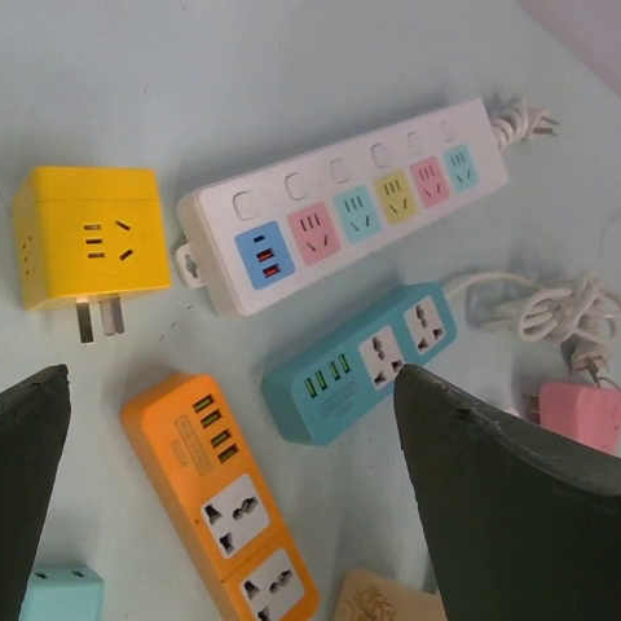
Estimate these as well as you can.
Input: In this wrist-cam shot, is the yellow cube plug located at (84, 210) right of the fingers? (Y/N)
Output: N
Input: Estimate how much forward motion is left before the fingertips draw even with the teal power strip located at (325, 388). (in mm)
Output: 103
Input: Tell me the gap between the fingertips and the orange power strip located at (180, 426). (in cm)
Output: 14.8
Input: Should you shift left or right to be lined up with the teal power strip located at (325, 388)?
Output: right
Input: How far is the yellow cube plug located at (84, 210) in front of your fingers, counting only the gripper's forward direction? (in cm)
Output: 11.2
